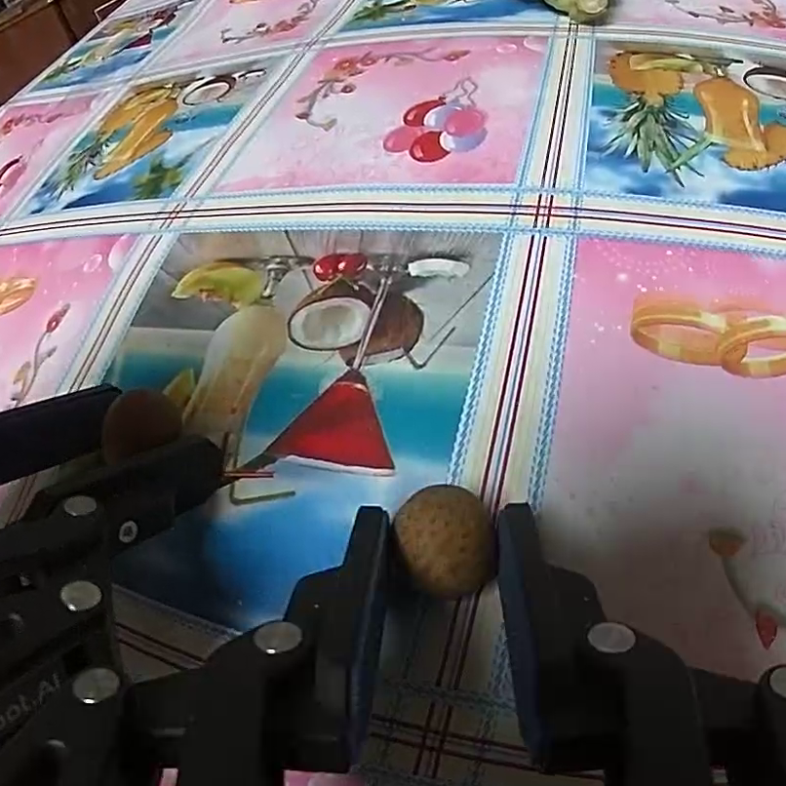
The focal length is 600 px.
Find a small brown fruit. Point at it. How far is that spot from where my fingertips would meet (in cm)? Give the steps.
Where the fingertips would meet: at (443, 541), depth: about 12.9 cm
Small brown fruit: at (443, 527), depth: about 11.2 cm
Forward = object depth - fingertip depth = 11.2 - 12.9 = -1.7 cm
Right of the fingertips: about 0.0 cm
Down from the fingertips: about -0.8 cm
Straight-line distance = sqrt(forward^2 + right^2 + down^2) = sqrt((-1.7)^2 + 0.0^2 + (-0.8)^2) = 1.9 cm
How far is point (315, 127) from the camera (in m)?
0.239
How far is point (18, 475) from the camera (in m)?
0.130
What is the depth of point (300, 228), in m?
0.198
